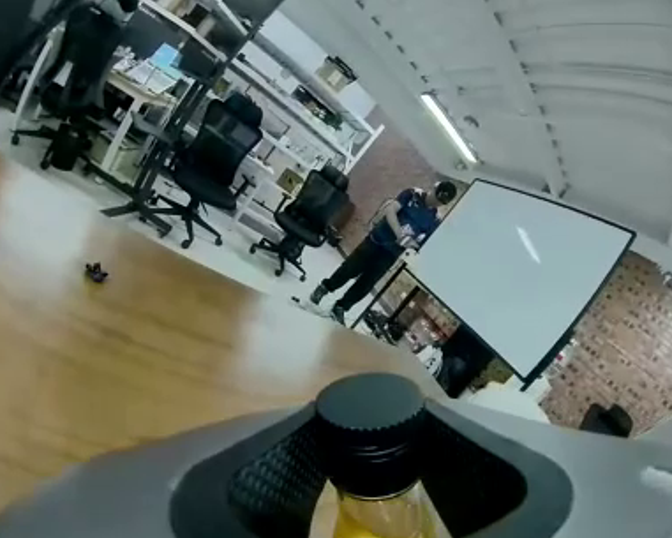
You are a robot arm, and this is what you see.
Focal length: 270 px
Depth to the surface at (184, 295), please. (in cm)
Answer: 32.3 cm
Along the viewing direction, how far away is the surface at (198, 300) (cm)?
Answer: 33.3 cm
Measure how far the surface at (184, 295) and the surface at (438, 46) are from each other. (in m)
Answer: 3.391 m
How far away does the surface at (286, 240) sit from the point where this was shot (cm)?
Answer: 287.1 cm
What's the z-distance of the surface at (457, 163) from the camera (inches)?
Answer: 172.4 in
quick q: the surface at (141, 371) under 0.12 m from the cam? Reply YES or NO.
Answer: NO
